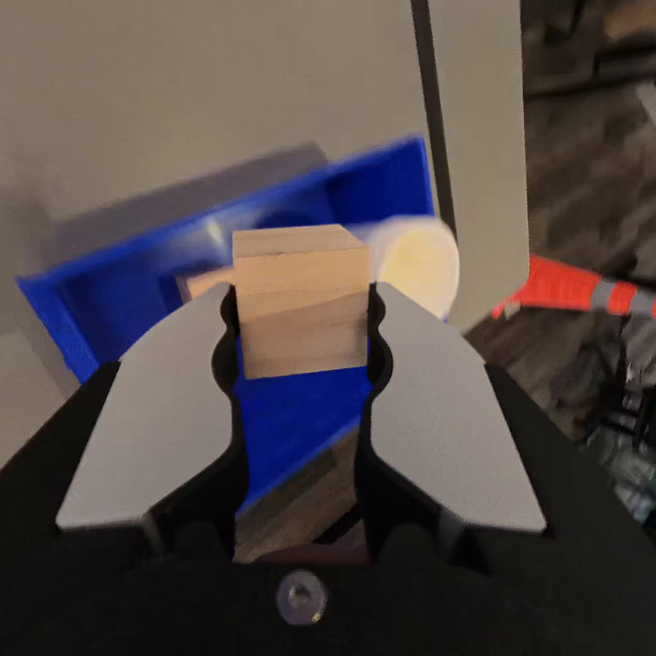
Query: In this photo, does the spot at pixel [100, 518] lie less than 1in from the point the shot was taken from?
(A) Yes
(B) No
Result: B
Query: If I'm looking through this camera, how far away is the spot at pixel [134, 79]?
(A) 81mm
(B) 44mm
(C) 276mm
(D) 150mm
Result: C
